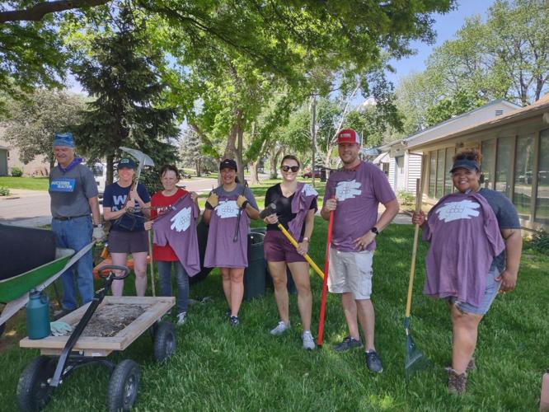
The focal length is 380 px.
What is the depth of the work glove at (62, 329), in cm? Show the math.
Edge pixels: (50, 328), (72, 328)
Actual span ~ 17.0 cm
Apparent span = 72 - 50 = 22 px
Distance = focal length * actual span / apparent span = 380 * 17.0 / 22 = 293.6 cm
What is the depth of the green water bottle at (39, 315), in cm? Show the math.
Edge pixels: (37, 290), (38, 339)
Actual span ~ 34.5 cm
Apparent span = sqrt((38 - 37)**2 + (339 - 290)**2) = 49 px
Distance = focal length * actual span / apparent span = 380 * 34.5 / 49 = 267.6 cm
